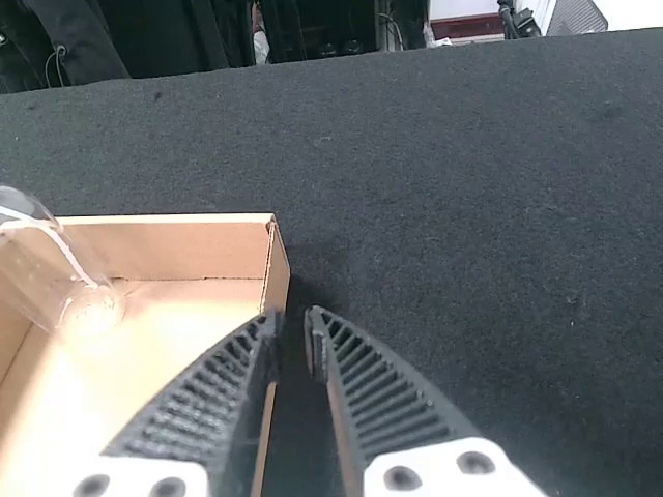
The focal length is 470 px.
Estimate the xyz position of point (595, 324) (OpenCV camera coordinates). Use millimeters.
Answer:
(131, 39, 242)

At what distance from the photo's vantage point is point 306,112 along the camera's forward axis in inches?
14.24

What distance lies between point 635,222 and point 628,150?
6.1cm

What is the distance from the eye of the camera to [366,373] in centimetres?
10.6

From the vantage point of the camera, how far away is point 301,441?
0.729ft

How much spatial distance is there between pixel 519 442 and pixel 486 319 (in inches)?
2.45

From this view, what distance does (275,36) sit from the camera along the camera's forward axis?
1.183 metres

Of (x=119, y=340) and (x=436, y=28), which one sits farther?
(x=436, y=28)

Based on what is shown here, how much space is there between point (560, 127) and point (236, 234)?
0.236 metres

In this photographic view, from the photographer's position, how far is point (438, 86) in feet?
1.196

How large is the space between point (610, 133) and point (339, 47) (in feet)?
3.468

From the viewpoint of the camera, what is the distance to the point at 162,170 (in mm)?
340

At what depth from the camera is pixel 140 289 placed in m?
0.281

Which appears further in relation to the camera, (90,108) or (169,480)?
(90,108)

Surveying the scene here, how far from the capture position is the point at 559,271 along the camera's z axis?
0.858 feet

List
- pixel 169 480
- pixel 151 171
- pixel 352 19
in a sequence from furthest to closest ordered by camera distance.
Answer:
pixel 352 19 → pixel 151 171 → pixel 169 480

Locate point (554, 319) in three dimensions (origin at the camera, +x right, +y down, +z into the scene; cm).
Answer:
(11.2, 3.7, 24.6)

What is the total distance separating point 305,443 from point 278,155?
0.199 meters

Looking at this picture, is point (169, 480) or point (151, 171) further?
point (151, 171)

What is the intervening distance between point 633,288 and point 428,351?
116 mm

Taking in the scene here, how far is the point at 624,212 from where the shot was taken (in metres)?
0.280

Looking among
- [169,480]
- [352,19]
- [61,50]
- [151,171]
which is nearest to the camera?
[169,480]

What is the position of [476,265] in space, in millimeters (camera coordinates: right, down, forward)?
(78, 10, 269)
